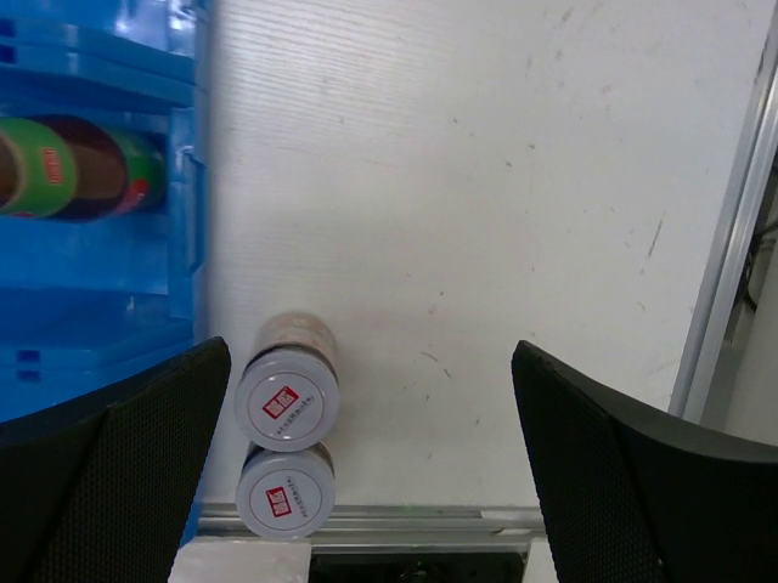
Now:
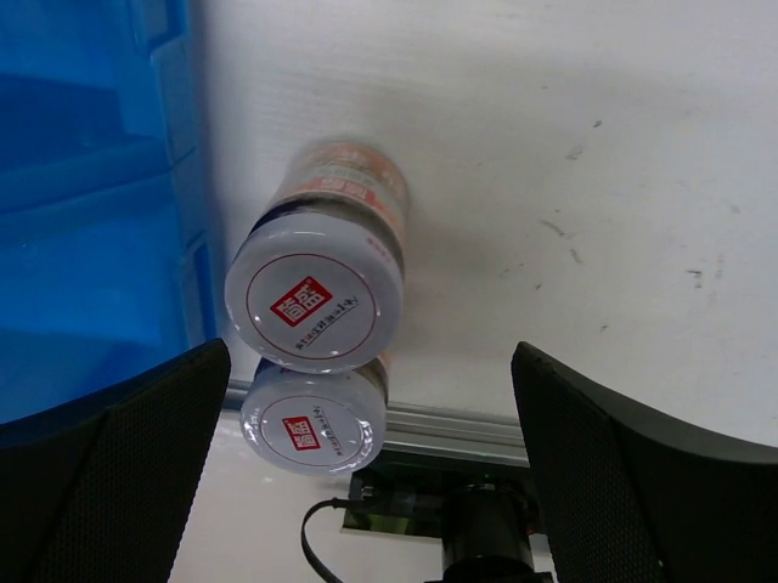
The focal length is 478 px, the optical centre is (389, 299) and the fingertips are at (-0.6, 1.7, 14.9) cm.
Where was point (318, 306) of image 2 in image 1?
[290, 403]
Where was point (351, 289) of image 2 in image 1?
[310, 391]
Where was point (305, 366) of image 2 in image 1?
[282, 446]
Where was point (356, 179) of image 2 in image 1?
[305, 333]
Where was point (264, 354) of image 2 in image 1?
[256, 441]
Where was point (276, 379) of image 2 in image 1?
[262, 461]
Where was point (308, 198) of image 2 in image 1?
[280, 344]
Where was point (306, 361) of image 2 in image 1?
[283, 443]
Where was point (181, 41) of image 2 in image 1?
[203, 266]
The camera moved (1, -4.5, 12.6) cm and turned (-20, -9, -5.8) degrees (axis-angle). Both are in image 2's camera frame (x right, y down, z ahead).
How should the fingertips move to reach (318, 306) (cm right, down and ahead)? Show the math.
Match in image 1: (290, 403)
Lens distortion: small
Without the rotation = (290, 403) rotated by (20, 9, 5.8) degrees = (366, 227)
Shift in y = 227 - 306 = -79 px
Pixels from centre = 227 - 299 = -72 px
Depth = (focal length * move down - pixels from centre * move ahead) / shift = (478 * (-4.5) - (-72) * 12.6) / (-79) = (-2151 - (-907.2)) / (-79) = -1243.8 / (-79) = 15.7 cm
Right of the camera = (x - centre x) * depth / focal length = (318 - 389) * 15.7 / 478 = -2.3 cm
Down from the camera = (y - centre y) * depth / focal length = (306 - 299) * 15.7 / 478 = 0.2 cm
From the fingertips = (right, down, depth) - fingertips = (-2.3, 0.2, 15.7) - (-0.6, 1.7, 14.9) = (-1.7, -1.5, 0.8) cm
Is that point where the fingertips would close? no
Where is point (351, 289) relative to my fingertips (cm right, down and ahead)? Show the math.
Match in image 1: (310, 391)
Lens distortion: small
Without the rotation = (310, 391) rotated by (20, 9, 5.8) degrees = (386, 218)
Shift in y = 218 - 289 = -71 px
Pixels from centre = 218 - 299 = -81 px
Depth = (focal length * move down - pixels from centre * move ahead) / shift = (478 * (-4.5) - (-81) * 12.6) / (-71) = (-2151 - (-1020.6)) / (-71) = -1130.4 / (-71) = 15.9 cm
Right of the camera = (x - centre x) * depth / focal length = (351 - 389) * 15.9 / 478 = -1.3 cm
Down from the camera = (y - centre y) * depth / focal length = (289 - 299) * 15.9 / 478 = -0.3 cm
From the fingertips = (right, down, depth) - fingertips = (-1.3, -0.3, 15.9) - (-0.6, 1.7, 14.9) = (-0.7, -2.0, 1.0) cm
Is that point where the fingertips would close? no
